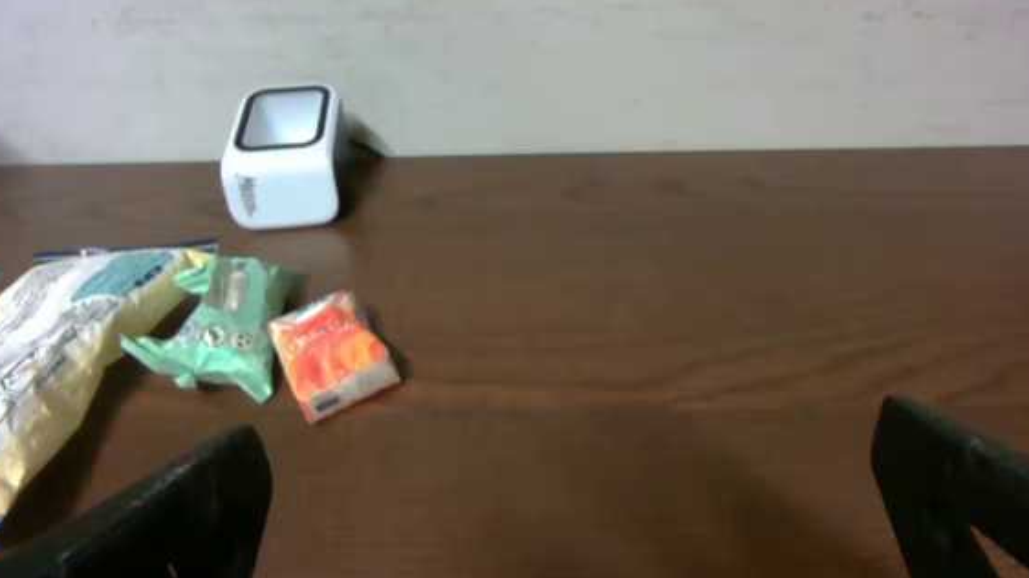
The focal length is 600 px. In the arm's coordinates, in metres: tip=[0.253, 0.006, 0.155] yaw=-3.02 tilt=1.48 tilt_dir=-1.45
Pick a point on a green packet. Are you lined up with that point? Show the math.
Green packet: at (220, 352)
Where the gripper would land, going straight down: below the picture
Offset right in the picture ~ -0.188 m
Offset up in the picture ~ 0.188 m
Picture right, in the arm's axes = (cos(yaw), sin(yaw)) = (cos(-3.02), sin(-3.02)) = (-0.993, -0.121)
Picture up, in the arm's axes = (-sin(yaw), cos(yaw)) = (0.121, -0.993)
Move = offset right * picture right + offset up * picture up = -0.188 * (-0.993, -0.121) + 0.188 * (0.121, -0.993) = (0.209, -0.164) m
New position = tip + move = (0.253, 0.006) + (0.209, -0.164) = (0.462, -0.158) m
Length of the move = sqrt(0.209**2 + (-0.164)**2) = 0.266 m
Lined up (within 0.02 m)? 0.266 >= 0.02, so no
